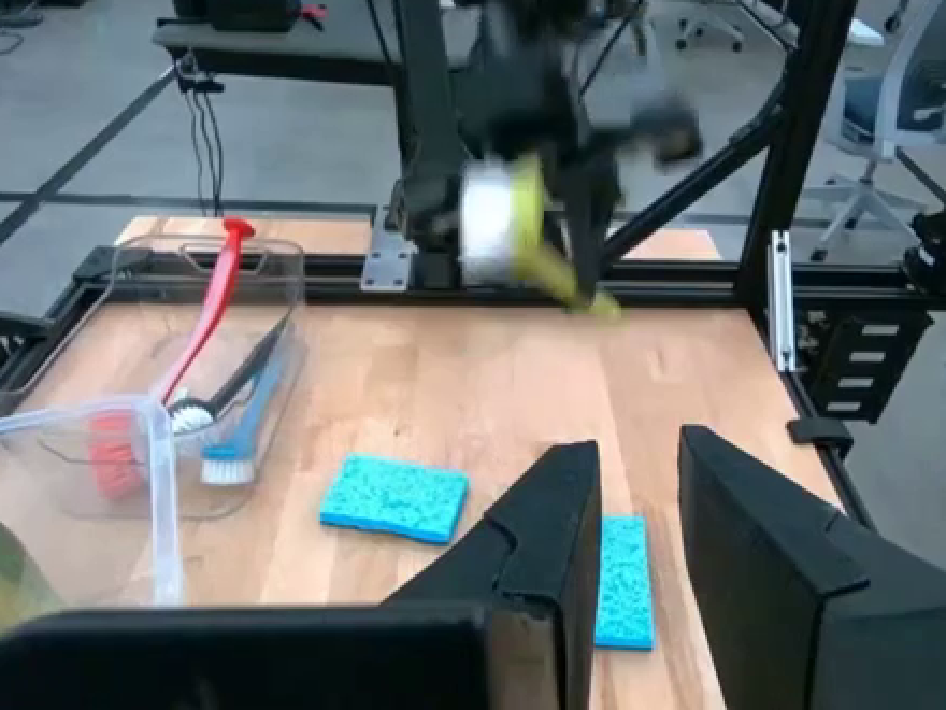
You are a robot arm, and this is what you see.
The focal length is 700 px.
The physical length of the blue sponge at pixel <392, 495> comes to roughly 4 inches.
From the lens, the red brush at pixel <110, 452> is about 18 inches away.
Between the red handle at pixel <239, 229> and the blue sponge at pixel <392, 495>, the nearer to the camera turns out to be the blue sponge.
